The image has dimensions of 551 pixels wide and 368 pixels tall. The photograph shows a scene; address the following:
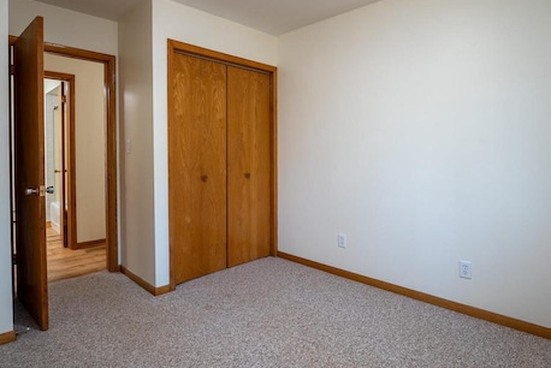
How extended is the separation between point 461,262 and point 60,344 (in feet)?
8.85

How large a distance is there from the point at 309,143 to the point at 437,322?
1.84m

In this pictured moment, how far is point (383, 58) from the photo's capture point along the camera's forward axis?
2918 mm

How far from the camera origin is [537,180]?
7.55 feet

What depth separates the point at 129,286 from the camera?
3076 millimetres

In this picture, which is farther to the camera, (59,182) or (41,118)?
(59,182)

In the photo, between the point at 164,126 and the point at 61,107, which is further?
the point at 61,107

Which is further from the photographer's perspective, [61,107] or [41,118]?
[61,107]

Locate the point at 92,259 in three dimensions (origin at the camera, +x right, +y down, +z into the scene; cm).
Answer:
(-203, 82, 390)

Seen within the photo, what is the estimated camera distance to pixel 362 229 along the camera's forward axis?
3200 mm

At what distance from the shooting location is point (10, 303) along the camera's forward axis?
215 centimetres

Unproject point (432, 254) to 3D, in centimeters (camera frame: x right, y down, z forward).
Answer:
(119, 52, 280)

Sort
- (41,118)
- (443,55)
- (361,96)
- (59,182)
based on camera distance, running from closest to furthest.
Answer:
1. (41,118)
2. (443,55)
3. (361,96)
4. (59,182)

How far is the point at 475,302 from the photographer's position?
2.62 meters

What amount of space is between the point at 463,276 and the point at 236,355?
1.70 m

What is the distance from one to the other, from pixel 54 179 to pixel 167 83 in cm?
349

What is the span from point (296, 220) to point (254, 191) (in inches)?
21.0

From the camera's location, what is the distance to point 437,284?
2.80 m

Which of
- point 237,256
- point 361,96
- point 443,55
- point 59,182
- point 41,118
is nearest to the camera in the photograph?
point 41,118

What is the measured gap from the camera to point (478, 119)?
2490 millimetres

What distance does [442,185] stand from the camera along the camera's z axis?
2709mm

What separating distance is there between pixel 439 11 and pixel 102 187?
4.12m

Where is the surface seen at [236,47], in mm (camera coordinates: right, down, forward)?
(-388, -1345, 3373)
